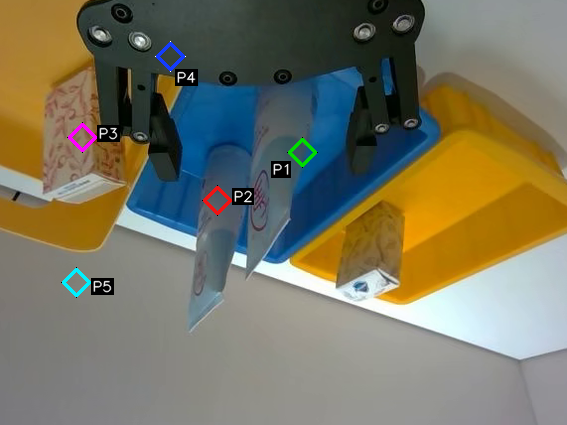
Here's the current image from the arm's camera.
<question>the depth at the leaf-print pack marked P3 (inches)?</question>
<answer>11.7</answer>
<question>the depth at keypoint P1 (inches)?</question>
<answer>8.7</answer>
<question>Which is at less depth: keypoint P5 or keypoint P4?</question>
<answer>keypoint P4</answer>
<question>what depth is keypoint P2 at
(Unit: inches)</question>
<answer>12.7</answer>
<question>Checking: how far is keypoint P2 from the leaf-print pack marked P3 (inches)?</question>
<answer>4.5</answer>
